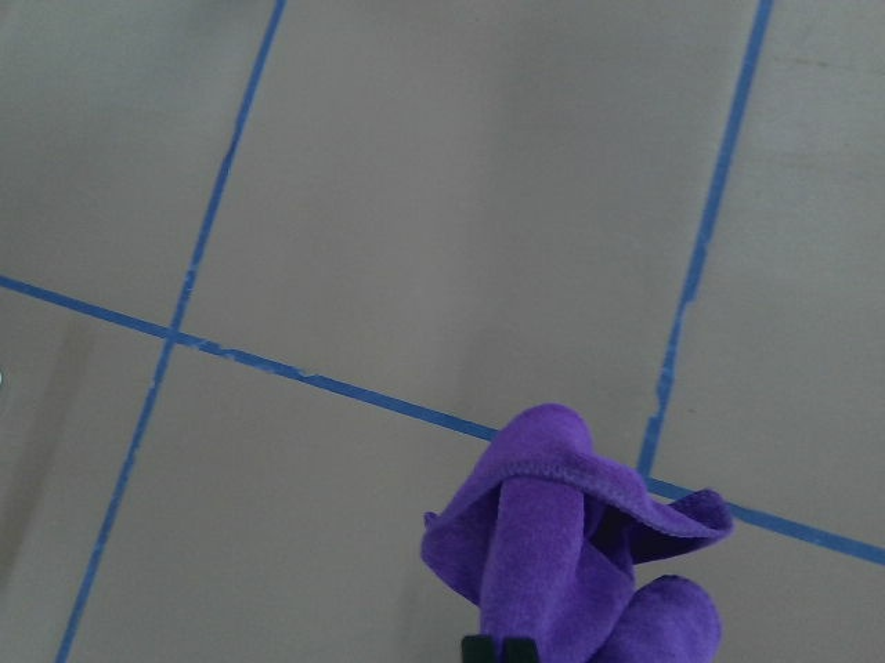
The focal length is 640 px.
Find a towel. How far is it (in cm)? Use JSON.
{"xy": [545, 531], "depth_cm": 19.6}
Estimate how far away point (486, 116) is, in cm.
51.4
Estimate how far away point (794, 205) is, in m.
0.447
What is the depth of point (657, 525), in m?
0.207
